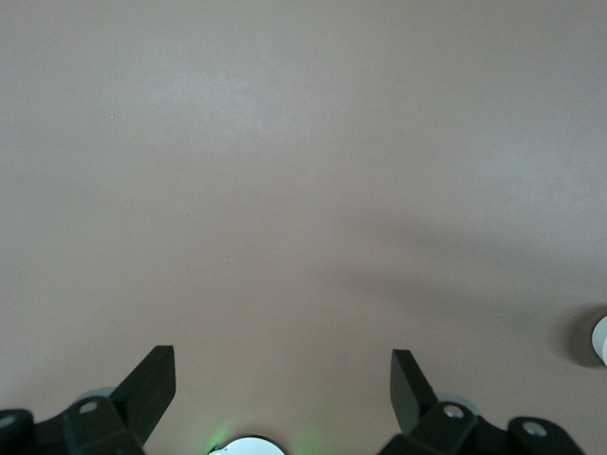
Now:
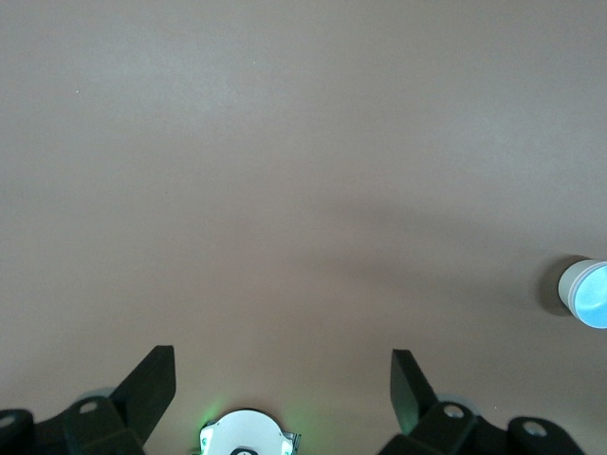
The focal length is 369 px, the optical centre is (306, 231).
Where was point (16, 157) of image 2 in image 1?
[53, 175]
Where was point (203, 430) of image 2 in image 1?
[211, 453]
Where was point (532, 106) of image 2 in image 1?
[564, 143]
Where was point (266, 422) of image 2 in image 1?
[273, 451]
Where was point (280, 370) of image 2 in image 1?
[290, 398]
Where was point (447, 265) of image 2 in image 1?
[468, 303]
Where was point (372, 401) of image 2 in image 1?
[384, 439]
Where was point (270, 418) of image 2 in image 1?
[278, 447]
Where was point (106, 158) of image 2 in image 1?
[134, 179]
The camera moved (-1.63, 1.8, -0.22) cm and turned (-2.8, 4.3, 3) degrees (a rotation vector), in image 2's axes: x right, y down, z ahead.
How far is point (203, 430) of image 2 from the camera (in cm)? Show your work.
Same point in image 1: (211, 453)
Lens distortion: small
With the camera's turn undone = (211, 453) rotated by (2.8, -4.3, -3) degrees = (195, 439)
Disparity in y = 439 - 430 = 9 px, too small to triangulate
Depth by eye: about 73.4 cm
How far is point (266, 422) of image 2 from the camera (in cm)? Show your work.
Same point in image 1: (273, 451)
Lens distortion: small
With the camera's turn undone = (273, 451) rotated by (2.8, -4.3, -3) degrees = (257, 431)
Disparity in x = 257 - 266 = -9 px, too small to triangulate
Depth by eye: about 72.4 cm
